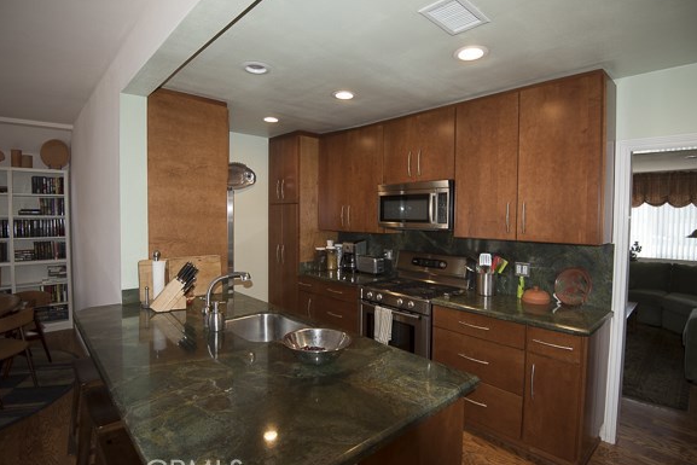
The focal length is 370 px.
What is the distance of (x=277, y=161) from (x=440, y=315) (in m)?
2.53

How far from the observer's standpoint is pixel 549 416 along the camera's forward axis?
87.8 inches

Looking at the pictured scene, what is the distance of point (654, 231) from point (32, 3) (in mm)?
8888

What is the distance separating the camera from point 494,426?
2.46 m

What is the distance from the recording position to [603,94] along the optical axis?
223 cm

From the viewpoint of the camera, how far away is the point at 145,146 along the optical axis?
7.84 feet

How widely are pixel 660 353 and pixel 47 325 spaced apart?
23.7 ft

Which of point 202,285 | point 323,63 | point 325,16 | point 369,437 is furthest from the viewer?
point 202,285

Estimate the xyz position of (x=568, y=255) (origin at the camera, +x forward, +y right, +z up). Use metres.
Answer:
(2.68, 1.56, -0.16)

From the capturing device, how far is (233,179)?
11.2ft

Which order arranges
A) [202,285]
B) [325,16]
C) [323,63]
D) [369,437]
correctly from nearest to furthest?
[369,437] < [325,16] < [323,63] < [202,285]

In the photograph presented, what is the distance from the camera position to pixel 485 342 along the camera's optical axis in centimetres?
248

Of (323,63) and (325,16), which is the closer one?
(325,16)

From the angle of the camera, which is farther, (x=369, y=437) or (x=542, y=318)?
(x=542, y=318)

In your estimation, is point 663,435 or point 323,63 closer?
point 323,63

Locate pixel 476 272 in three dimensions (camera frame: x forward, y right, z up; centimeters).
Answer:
(301, 103, -32)

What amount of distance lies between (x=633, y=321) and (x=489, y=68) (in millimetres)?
4833

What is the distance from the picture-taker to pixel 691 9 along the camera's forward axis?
5.25 feet

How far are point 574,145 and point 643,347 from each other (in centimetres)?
343

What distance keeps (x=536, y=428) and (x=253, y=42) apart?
274 centimetres

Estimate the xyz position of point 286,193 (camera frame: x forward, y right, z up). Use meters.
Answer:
(4.09, -0.68, 0.43)

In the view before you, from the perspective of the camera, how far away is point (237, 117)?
11.2 ft

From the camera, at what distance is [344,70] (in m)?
2.29
